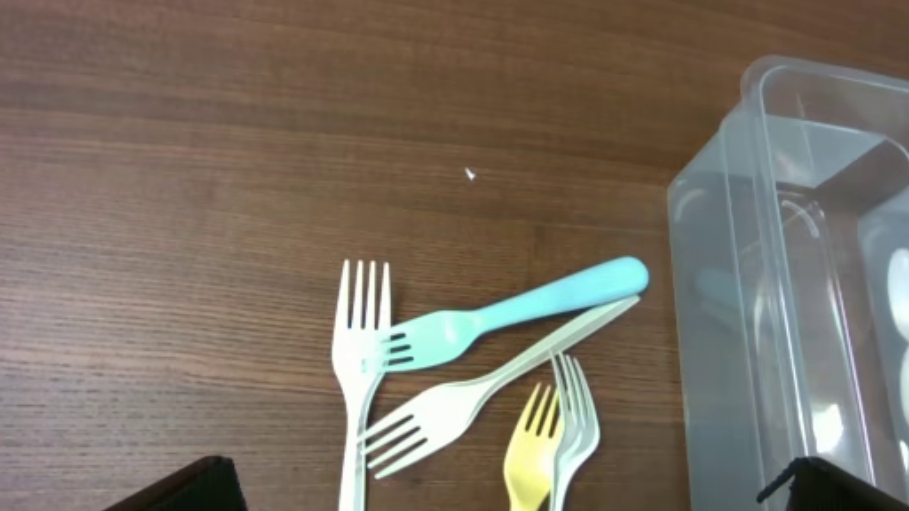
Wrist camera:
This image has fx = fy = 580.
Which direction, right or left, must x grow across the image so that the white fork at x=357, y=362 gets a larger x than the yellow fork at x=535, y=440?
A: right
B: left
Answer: B
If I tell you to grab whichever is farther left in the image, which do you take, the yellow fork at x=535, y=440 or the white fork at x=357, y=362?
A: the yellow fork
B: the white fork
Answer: B
